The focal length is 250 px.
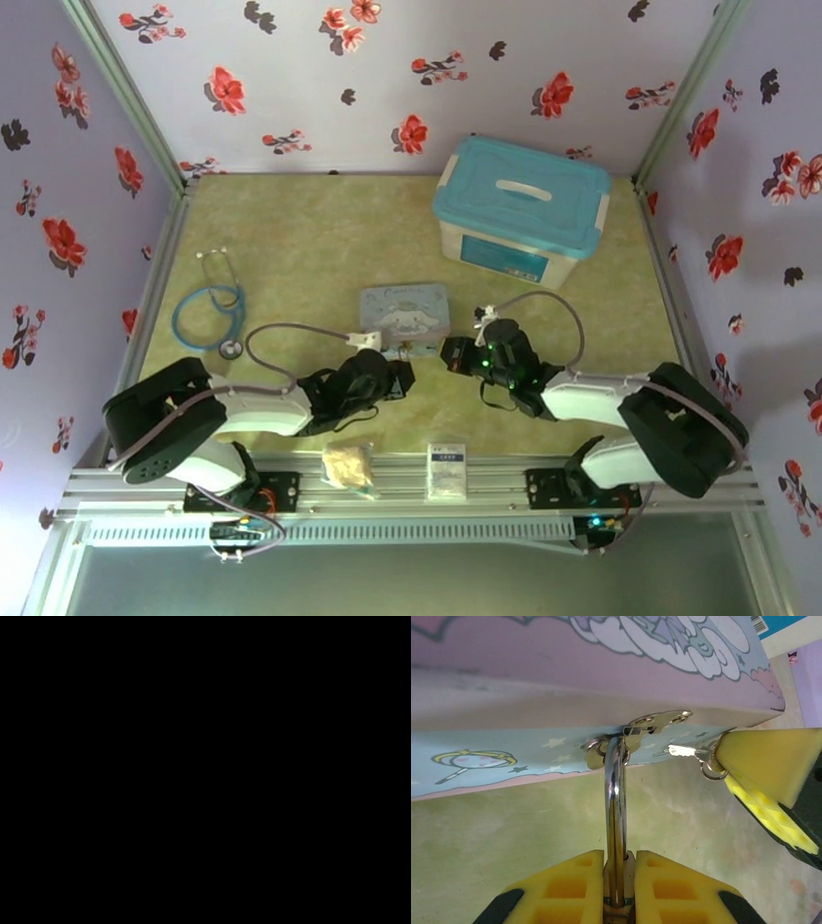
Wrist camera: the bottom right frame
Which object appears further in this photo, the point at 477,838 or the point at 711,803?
the point at 711,803

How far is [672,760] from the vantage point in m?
0.20

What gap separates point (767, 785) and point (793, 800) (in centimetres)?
1.0

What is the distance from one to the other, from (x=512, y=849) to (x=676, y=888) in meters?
0.08

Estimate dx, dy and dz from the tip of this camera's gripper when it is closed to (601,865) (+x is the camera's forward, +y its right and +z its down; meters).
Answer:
(-0.017, -0.006, 0.000)

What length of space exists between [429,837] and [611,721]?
0.09 metres

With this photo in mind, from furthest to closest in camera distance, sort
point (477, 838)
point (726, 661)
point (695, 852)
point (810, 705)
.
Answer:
point (810, 705) > point (695, 852) > point (477, 838) > point (726, 661)

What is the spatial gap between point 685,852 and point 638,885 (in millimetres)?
135

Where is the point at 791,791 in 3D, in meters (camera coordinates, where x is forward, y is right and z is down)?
(0.099, 0.069, 0.009)

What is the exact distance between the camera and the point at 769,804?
0.364 ft

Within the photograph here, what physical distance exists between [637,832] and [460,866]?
100 millimetres

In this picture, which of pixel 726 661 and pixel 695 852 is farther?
pixel 695 852

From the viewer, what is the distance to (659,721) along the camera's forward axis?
0.07m

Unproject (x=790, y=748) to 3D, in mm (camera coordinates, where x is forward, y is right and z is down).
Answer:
(103, 72, -9)

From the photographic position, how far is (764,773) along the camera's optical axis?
107mm

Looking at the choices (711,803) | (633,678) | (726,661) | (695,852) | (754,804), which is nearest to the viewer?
(633,678)

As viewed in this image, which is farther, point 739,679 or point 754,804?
point 754,804

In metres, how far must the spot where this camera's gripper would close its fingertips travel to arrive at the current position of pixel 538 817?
0.05

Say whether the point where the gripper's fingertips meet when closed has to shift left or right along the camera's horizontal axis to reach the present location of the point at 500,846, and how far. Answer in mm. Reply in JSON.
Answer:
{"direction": "left", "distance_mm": 52}

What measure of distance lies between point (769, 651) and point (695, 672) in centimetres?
35.0

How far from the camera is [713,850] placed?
216 millimetres

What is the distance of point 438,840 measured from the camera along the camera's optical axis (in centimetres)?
9.7

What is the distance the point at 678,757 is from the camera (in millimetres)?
207

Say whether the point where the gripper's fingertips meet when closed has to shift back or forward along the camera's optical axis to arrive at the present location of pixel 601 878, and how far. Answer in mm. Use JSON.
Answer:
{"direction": "back", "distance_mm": 24}

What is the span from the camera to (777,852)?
305mm

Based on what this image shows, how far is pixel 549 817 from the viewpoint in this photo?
0.13 meters

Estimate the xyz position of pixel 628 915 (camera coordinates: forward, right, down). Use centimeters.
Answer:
(6.4, 0.3, 3.7)
